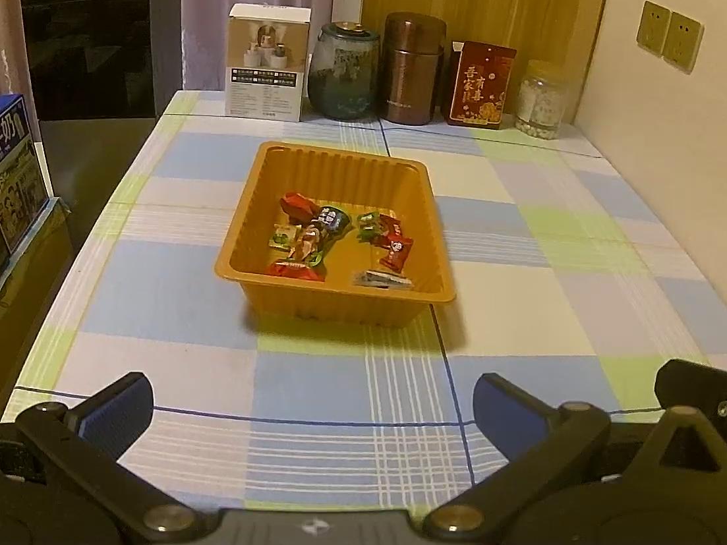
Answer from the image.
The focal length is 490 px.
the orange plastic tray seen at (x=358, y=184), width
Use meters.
Just about 0.212 m.
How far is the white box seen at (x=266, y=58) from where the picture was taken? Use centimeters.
The camera is 75.7 cm from the white box seen at (x=266, y=58).
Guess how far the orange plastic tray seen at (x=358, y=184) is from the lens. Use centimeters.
It's 62.7 cm away.
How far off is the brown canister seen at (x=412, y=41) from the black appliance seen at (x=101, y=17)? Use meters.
About 0.625 m apart.
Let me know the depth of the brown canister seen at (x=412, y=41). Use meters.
0.777 m from the camera.
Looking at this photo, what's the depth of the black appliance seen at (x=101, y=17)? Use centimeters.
Close to 86.5 cm.
